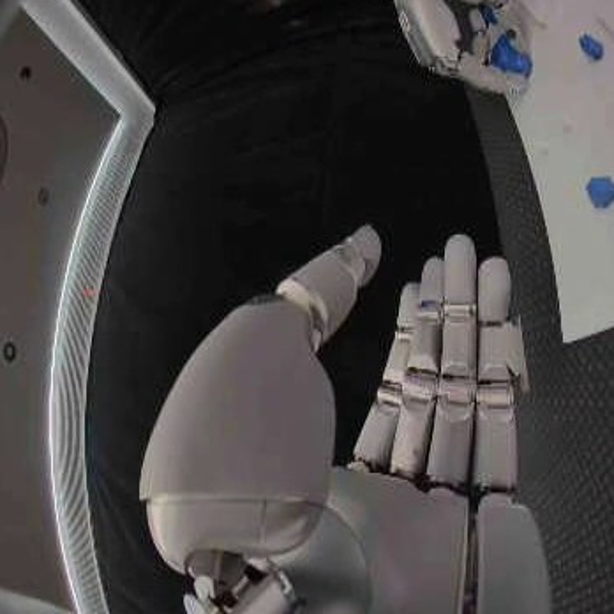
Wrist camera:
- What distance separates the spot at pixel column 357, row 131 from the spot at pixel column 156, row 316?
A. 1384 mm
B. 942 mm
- B
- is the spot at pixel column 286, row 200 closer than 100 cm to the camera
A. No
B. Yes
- B
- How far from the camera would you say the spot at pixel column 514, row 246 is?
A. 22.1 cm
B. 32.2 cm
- A
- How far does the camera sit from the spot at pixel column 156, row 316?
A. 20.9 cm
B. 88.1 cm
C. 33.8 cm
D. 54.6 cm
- B
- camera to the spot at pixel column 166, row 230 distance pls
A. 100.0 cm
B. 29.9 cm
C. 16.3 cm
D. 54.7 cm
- A
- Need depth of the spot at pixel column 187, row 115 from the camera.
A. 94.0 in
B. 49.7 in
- B
